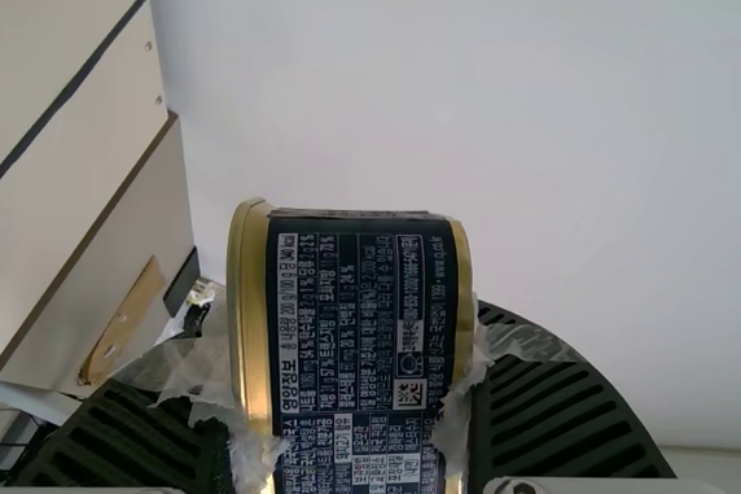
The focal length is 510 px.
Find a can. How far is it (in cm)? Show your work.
Location: (349, 302)
Edges: (241, 402), (445, 391)
Apparent size = sqrt((445 - 241)^2 + (402 - 391)^2) = 204 px
True size ≈ 4.0 cm
Distance = focal length * true size / apparent size = 510 * 4.0 / 204 = 10.0 cm
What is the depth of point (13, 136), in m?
0.56
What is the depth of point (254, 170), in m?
0.86
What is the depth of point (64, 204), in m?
0.71
